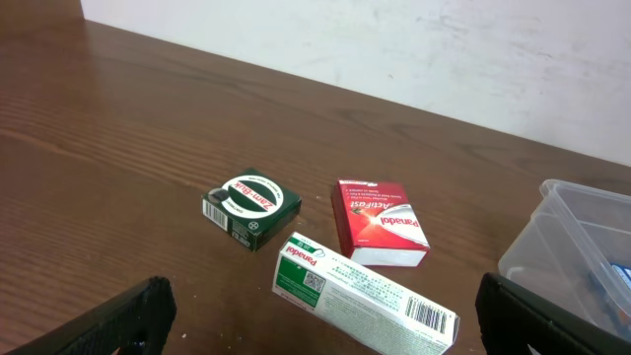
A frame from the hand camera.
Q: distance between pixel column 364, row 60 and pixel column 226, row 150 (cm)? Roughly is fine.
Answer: 31 centimetres
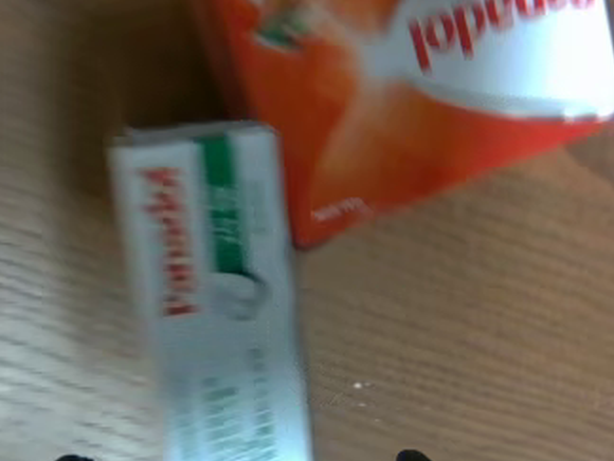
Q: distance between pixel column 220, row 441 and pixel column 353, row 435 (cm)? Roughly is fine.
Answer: 7 centimetres
